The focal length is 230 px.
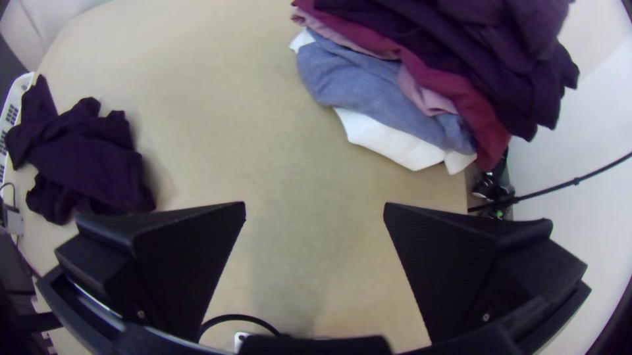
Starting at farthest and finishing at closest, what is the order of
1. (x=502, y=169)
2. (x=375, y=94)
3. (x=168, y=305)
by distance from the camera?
(x=502, y=169), (x=375, y=94), (x=168, y=305)

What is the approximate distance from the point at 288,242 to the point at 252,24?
0.342 metres

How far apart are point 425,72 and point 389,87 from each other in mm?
59

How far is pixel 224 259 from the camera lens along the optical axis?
0.269ft

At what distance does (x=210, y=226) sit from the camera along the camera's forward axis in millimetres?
72

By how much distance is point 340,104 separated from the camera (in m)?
0.260

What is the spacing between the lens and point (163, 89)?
0.272 m

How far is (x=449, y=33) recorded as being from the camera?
5.13 inches

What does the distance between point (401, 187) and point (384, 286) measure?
0.128 m

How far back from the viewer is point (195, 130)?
26.0 centimetres

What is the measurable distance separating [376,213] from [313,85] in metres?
0.179

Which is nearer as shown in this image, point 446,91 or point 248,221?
point 446,91

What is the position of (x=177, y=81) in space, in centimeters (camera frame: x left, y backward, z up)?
(20.7, -27.9, 10.3)

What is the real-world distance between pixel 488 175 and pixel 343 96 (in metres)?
1.536

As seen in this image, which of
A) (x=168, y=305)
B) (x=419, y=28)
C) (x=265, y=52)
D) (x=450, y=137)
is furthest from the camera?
(x=265, y=52)

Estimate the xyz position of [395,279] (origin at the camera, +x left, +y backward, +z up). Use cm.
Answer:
(-9.7, -23.3, -15.8)

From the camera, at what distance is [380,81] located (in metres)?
0.229

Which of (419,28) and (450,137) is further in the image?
(450,137)

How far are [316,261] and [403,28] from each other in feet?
0.816

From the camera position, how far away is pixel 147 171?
232mm

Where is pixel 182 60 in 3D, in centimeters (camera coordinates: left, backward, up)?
(21.3, -29.3, 14.4)

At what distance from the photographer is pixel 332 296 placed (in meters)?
0.218

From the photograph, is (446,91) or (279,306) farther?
(279,306)
